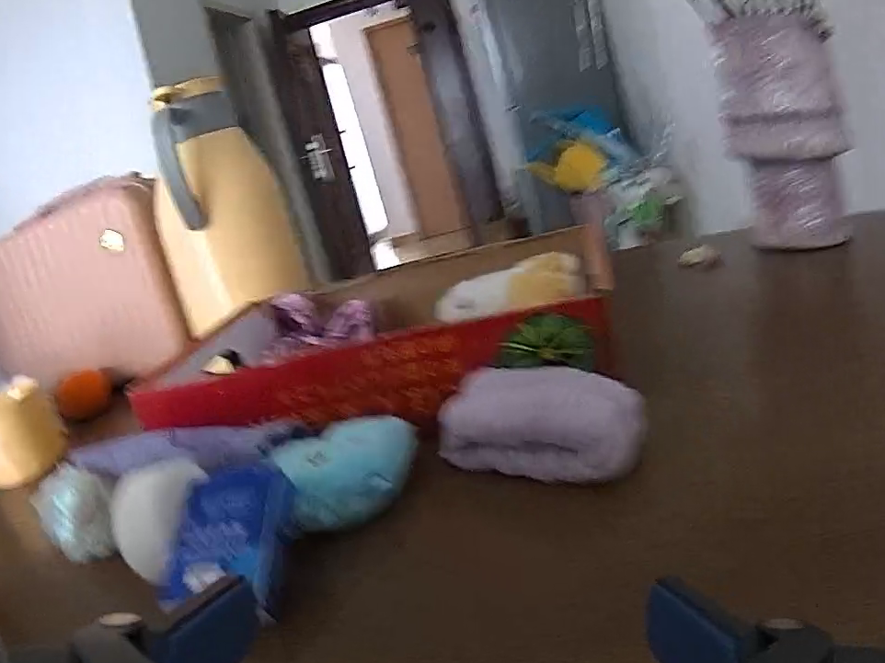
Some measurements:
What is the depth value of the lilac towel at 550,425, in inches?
About 12.3 inches

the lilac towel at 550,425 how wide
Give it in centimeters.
About 5.5 centimeters

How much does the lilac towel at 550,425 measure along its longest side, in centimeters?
About 10.4 centimeters

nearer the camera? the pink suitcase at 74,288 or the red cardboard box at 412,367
The red cardboard box

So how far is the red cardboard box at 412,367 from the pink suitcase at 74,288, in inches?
About 20.7 inches

